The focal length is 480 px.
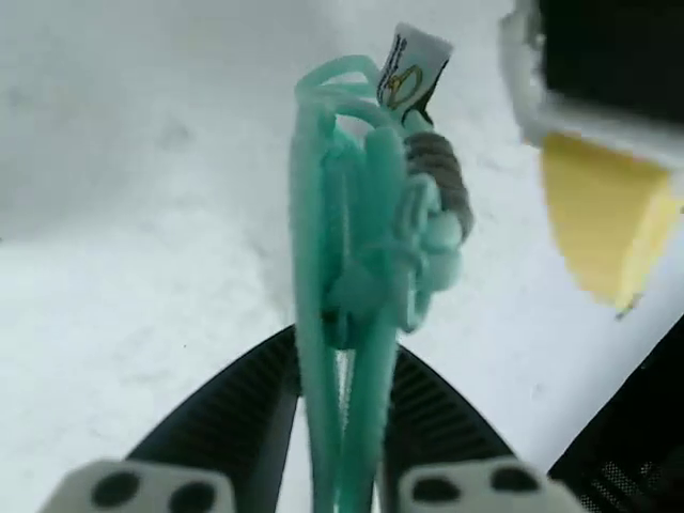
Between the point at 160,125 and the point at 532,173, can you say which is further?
the point at 532,173

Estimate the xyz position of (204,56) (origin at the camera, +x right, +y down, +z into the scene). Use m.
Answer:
(-0.066, -0.089, 0.215)

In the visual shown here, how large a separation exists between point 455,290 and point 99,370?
0.733 ft

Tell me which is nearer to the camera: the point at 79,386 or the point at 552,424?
the point at 79,386

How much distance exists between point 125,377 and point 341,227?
0.209 m

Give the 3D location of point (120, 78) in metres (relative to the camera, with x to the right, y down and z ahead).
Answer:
(-0.099, -0.076, 0.205)

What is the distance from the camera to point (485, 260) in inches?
13.27

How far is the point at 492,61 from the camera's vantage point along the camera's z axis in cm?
27.5

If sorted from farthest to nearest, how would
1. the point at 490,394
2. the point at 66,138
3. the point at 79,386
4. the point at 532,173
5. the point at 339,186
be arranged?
the point at 490,394
the point at 532,173
the point at 79,386
the point at 66,138
the point at 339,186

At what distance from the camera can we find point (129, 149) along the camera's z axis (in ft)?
0.713

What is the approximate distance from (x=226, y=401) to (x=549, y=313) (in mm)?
347

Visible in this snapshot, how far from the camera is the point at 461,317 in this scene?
1.150 feet

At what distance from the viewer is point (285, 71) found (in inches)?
9.11

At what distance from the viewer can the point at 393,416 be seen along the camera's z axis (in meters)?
0.096

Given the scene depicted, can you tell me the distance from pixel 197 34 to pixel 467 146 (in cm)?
16.2

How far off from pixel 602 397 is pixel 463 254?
0.270 m

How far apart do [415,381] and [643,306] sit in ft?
1.382

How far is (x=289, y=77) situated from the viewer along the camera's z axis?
0.764ft

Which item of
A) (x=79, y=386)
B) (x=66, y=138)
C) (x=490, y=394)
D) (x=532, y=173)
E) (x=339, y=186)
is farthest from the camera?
(x=490, y=394)

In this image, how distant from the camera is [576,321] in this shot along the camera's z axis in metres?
0.410

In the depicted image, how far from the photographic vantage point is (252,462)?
0.084 metres

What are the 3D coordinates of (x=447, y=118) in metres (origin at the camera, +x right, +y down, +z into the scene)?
(0.054, -0.080, 0.278)

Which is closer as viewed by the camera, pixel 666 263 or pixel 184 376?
pixel 184 376
